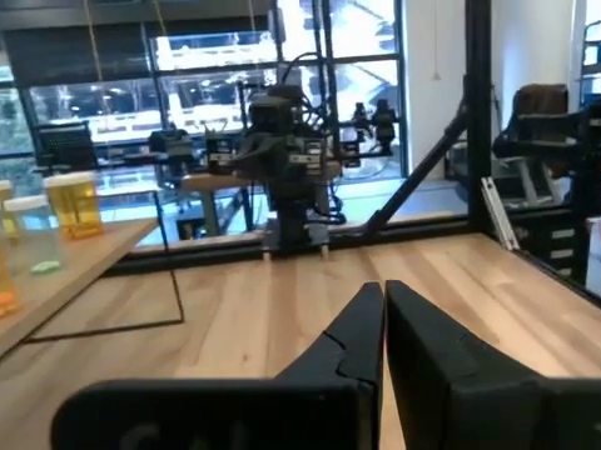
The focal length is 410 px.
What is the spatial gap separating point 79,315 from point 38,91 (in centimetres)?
452.9

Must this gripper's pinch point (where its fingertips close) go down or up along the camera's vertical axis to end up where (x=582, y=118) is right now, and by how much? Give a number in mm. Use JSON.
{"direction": "up", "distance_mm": 221}

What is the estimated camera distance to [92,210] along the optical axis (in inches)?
18.02

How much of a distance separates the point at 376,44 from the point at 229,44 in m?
1.63

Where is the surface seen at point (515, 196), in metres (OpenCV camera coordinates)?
(1.299, -0.171, 2.325)

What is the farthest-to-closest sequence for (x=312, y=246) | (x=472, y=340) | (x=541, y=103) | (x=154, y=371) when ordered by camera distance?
(x=541, y=103)
(x=312, y=246)
(x=154, y=371)
(x=472, y=340)

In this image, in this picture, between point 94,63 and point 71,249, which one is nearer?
point 71,249

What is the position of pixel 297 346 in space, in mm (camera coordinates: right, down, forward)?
(-2, 140, 466)

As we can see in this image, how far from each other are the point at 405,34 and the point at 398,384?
16.755 feet

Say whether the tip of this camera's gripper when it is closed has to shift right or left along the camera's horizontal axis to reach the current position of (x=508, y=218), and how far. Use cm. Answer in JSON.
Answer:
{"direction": "right", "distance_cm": 40.1}

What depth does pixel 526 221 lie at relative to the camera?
773 mm

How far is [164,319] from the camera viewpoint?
581 mm

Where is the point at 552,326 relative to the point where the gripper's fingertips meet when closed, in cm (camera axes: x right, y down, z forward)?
(26.5, 9.6, 32.2)

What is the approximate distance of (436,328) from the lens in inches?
2.89

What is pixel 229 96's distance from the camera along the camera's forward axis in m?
4.35

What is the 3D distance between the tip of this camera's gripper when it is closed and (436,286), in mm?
499

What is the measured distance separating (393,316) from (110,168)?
468.7 centimetres

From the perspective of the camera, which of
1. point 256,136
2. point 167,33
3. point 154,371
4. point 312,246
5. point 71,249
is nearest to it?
point 71,249

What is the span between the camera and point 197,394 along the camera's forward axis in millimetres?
37

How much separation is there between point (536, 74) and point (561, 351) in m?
4.74

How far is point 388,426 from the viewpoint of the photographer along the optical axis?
0.33m

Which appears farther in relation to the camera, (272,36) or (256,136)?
(272,36)

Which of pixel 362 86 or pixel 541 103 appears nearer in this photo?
pixel 541 103

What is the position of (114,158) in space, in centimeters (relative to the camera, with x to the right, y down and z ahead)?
(-188.3, -68.5, 435.9)

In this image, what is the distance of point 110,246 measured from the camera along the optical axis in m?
0.41

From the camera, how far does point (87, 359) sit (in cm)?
50.3

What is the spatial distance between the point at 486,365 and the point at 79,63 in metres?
4.98
